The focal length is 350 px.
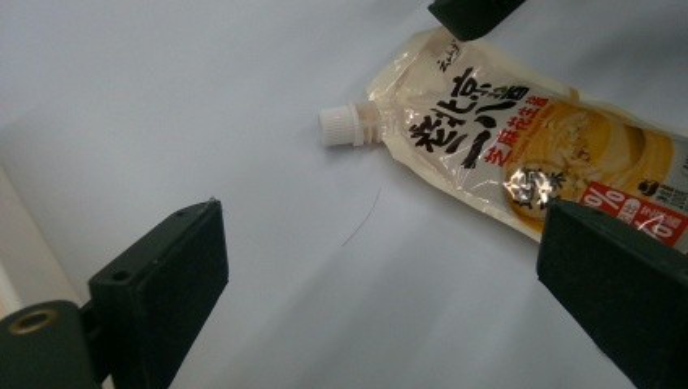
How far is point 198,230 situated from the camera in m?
0.079

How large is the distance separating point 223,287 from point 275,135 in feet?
0.337

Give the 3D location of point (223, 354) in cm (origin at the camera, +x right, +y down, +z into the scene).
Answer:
(-4.4, 5.8, 12.7)

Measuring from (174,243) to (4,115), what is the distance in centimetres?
21.6

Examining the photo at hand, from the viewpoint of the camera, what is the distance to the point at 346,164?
16.4 centimetres

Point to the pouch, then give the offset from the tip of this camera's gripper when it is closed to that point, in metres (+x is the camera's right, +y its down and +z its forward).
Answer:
[528, 146], offset (0.065, -0.027, 0.029)

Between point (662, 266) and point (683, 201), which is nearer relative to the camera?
point (662, 266)

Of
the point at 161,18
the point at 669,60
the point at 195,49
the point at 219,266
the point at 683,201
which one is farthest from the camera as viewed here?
the point at 161,18

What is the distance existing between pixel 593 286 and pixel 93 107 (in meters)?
0.244

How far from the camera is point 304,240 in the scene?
0.147m

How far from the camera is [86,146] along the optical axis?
0.185m

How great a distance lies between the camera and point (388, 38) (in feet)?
0.683

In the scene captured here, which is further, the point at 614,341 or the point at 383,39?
the point at 383,39

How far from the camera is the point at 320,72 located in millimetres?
198

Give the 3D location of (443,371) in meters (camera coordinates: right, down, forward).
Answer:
(0.033, 0.060, 0.118)

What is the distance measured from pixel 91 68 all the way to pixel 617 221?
0.898ft

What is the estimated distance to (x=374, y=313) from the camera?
0.129 metres

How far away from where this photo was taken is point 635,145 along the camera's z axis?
13.1 centimetres
